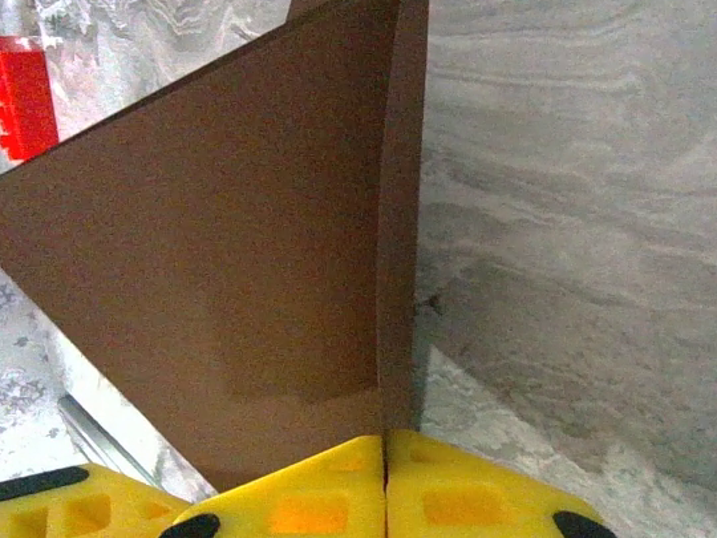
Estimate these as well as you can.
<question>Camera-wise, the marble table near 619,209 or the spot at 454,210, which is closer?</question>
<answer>marble table near 619,209</answer>
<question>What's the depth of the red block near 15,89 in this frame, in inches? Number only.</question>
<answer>10.7</answer>
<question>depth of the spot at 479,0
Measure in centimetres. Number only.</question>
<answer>8.4</answer>
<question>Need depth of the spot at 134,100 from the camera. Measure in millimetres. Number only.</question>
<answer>201</answer>
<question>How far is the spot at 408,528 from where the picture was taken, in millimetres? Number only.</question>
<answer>61</answer>
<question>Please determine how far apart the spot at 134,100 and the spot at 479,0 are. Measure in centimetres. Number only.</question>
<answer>15.9</answer>
